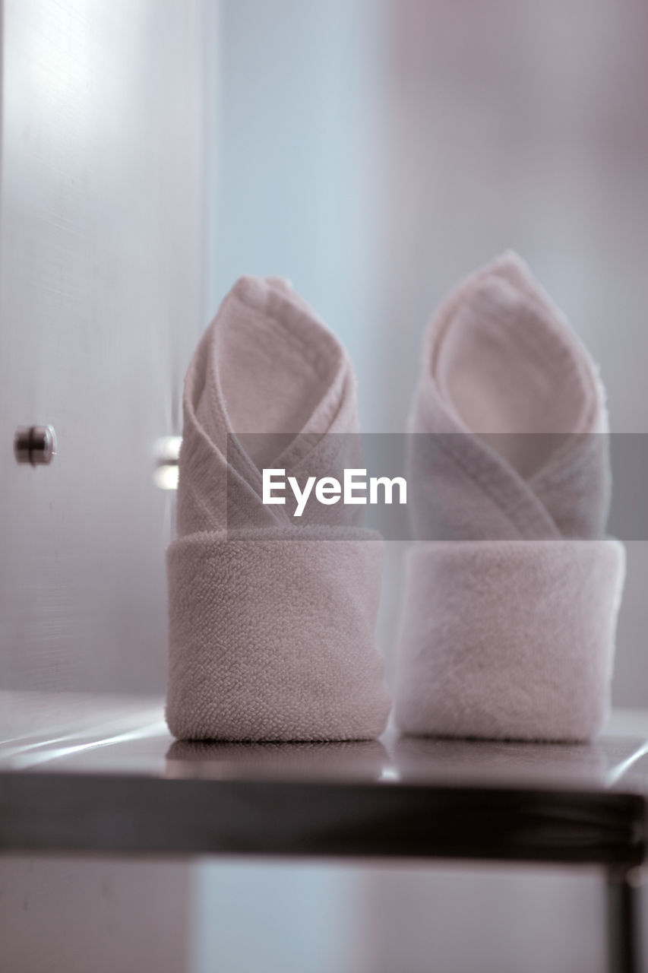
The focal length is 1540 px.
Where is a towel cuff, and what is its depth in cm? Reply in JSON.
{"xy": [509, 639], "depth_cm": 56.1}
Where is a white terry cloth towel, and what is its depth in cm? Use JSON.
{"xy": [507, 525], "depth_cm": 57.0}
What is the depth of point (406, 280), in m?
0.728
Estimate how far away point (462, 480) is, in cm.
58.0
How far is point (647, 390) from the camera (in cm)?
71.2
